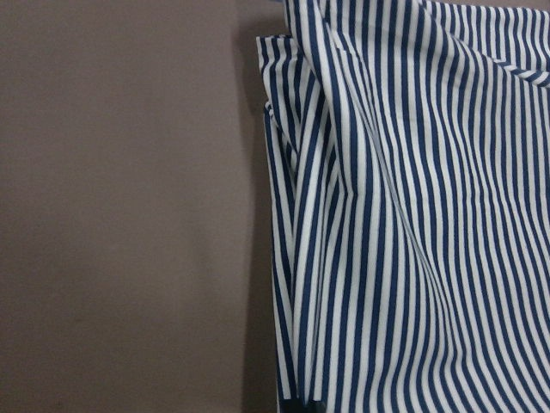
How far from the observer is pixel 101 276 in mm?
170

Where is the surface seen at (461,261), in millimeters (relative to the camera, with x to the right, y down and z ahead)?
(98, 28, 211)

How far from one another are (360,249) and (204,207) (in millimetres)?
73

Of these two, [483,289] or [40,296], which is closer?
[40,296]

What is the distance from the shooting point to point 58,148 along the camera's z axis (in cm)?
17.6

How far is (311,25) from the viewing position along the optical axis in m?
0.18

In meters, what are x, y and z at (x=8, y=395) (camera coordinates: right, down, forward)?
(-0.105, 0.073, 0.155)

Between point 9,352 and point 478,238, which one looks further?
point 478,238

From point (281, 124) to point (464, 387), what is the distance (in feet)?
0.52

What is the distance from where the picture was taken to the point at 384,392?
0.18 m

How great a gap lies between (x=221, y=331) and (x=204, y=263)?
31mm

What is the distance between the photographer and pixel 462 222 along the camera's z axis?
0.21m

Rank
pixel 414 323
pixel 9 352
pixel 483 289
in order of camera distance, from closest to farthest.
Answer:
pixel 9 352, pixel 414 323, pixel 483 289

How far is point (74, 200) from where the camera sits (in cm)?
17.3

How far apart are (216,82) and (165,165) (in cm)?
4.9

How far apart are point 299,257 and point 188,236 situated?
52mm

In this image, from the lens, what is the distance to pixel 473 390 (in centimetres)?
19.8

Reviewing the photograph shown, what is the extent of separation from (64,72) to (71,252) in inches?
3.24

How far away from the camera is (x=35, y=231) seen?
0.550 feet

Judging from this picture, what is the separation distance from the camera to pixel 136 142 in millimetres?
184

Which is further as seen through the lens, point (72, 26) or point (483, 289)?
point (483, 289)

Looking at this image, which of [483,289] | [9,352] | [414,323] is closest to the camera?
[9,352]

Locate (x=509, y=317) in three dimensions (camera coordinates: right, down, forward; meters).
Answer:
(0.125, 0.058, 0.214)
